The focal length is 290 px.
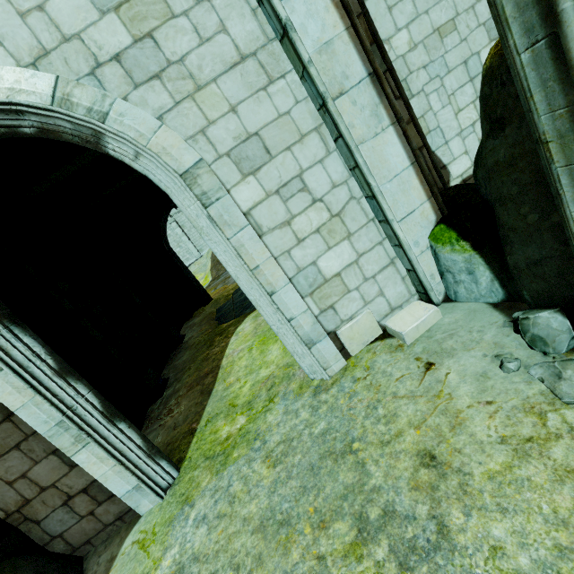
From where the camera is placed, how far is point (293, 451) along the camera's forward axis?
3.37m

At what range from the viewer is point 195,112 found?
3174mm

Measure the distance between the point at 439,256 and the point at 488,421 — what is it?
1.94 meters

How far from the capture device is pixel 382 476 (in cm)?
251

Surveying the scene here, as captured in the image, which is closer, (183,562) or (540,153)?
(540,153)

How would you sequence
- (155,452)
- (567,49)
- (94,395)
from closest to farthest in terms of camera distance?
(567,49)
(94,395)
(155,452)

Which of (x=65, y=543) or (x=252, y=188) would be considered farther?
(x=65, y=543)

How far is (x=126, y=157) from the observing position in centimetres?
325

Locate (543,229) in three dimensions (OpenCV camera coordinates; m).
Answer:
(2.16, -0.49, 2.41)

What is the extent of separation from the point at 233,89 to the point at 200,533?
4.89 metres

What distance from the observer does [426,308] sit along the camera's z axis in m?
3.74

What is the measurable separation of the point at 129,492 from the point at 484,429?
4.28m

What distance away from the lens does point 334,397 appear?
372cm

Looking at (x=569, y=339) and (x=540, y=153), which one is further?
(x=569, y=339)

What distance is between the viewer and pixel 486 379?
8.74 ft

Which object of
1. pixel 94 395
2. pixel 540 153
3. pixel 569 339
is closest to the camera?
pixel 540 153

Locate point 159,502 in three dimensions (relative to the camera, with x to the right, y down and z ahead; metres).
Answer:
(-1.75, 2.95, 3.92)

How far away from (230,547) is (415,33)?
7586mm

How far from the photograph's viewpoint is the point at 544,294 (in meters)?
2.67

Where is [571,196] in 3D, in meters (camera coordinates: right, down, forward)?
(1.72, -0.54, 1.73)

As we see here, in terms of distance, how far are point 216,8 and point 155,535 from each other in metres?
6.01

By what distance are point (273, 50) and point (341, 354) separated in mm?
3860

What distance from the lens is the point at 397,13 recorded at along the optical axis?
15.4ft
